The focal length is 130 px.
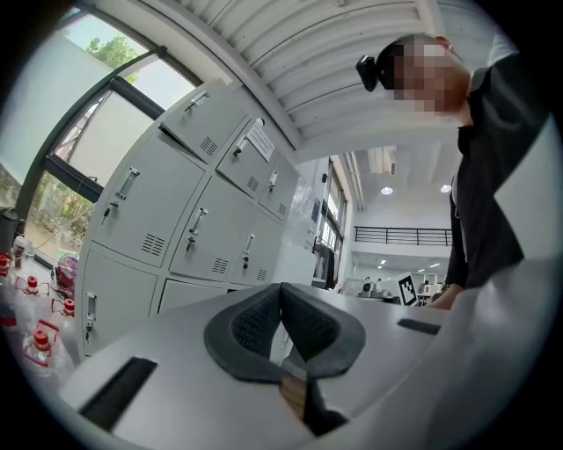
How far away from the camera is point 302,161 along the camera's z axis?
6.401 feet

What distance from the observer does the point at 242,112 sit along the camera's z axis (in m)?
0.593

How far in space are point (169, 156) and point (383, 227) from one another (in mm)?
7071

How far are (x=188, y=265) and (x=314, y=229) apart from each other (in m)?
2.169

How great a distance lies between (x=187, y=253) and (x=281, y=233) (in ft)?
1.923

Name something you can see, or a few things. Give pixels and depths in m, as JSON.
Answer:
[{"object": "lockers", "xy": [176, 210], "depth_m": 0.416}]

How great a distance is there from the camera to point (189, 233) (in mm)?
452

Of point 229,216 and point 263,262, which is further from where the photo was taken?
point 263,262

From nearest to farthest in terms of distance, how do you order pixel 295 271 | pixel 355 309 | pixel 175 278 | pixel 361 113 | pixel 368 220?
1. pixel 355 309
2. pixel 175 278
3. pixel 295 271
4. pixel 361 113
5. pixel 368 220

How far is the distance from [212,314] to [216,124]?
2.324ft

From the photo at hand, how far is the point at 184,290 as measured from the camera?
0.413 m

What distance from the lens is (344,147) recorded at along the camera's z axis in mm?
1455

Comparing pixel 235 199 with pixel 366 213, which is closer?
pixel 235 199

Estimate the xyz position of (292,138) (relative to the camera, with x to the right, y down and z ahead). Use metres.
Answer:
(0.169, -1.176, 1.664)

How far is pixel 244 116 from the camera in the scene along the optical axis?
0.615 metres

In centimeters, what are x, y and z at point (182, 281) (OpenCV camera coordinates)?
(-38.3, 23.2, 42.5)

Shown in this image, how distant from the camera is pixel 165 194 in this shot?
38.3 centimetres

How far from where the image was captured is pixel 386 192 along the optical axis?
4.856 metres
